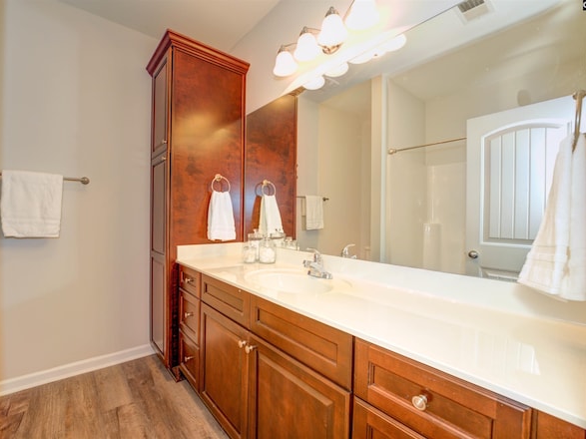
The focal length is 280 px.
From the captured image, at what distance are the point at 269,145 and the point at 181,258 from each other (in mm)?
1007

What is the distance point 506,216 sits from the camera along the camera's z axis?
95 centimetres

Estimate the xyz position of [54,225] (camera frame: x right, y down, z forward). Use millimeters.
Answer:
(-1533, 41, 1713)

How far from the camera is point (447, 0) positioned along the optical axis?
1.07 meters

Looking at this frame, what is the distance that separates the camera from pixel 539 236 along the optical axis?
0.81 metres

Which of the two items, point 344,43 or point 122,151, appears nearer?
point 344,43

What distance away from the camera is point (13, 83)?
1675 millimetres

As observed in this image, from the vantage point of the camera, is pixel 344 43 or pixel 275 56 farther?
pixel 275 56

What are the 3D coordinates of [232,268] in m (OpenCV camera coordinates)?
(-0.36, 0.29, 1.59)

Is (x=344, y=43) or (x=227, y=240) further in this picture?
(x=227, y=240)

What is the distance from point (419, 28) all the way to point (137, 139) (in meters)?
2.01

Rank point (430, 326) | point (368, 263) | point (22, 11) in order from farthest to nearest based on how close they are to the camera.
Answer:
point (22, 11), point (368, 263), point (430, 326)

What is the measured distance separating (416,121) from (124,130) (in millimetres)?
2043

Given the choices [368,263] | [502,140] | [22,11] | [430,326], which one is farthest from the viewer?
[22,11]

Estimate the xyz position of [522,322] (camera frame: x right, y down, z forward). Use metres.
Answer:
(0.68, 0.31, 0.85)

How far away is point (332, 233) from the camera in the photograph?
153 cm

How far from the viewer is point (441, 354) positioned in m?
0.65

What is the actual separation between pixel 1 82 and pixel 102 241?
1141 mm

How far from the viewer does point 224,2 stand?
72.0 inches

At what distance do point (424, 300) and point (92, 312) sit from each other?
2.20m

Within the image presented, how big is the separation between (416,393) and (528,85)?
0.99 meters

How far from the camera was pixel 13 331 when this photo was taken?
5.59 feet

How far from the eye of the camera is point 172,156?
1.81m
